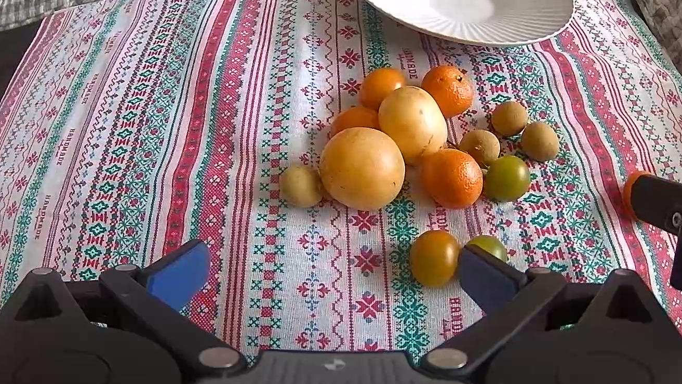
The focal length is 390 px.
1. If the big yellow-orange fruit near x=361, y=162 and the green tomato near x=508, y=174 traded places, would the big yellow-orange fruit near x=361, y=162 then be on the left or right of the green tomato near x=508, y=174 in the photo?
right
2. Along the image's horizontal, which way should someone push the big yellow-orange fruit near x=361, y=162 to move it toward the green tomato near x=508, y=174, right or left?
right
